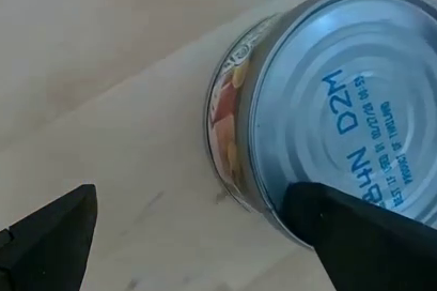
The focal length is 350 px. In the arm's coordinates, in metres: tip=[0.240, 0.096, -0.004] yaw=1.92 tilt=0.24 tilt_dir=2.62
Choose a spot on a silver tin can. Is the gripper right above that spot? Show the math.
Silver tin can: pixel (358, 99)
Spot straight below the gripper: (195, 189)
Error right in the image ~ 0.053 m
Error up in the image ~ 0.030 m
Image right, in the arm's axes = (cos(yaw), sin(yaw)) = (cos(1.92), sin(1.92)) = (-0.342, 0.940)
Image up, in the arm's axes = (-sin(yaw), cos(yaw)) = (-0.940, -0.342)
Move = error right * image right + error up * image up = 0.053 * (-0.342, 0.940) + 0.030 * (-0.940, -0.342) = (-0.046, 0.040) m
New position = tip + move = (0.240, 0.096) + (-0.046, 0.040) = (0.194, 0.136) m
Length of the move = sqrt((-0.046)**2 + 0.040**2) = 0.061 m
Lined up (within 0.02 m)? 0.061 >= 0.02, so no
